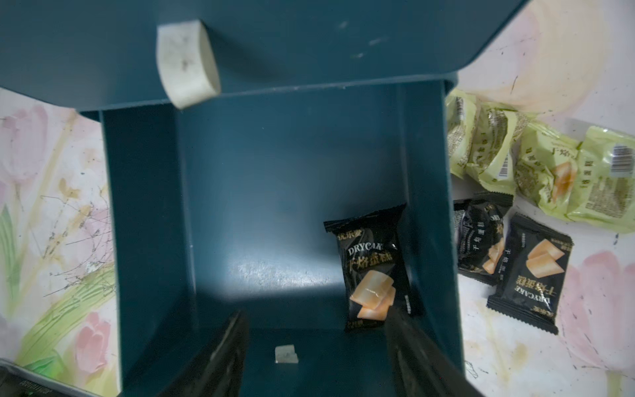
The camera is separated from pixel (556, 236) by 20 centimetres.
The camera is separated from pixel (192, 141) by 18 centimetres.
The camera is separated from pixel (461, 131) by 20 centimetres.
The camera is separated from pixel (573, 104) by 22 centimetres.
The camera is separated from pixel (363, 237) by 14 centimetres.
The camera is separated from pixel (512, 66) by 23 centimetres.
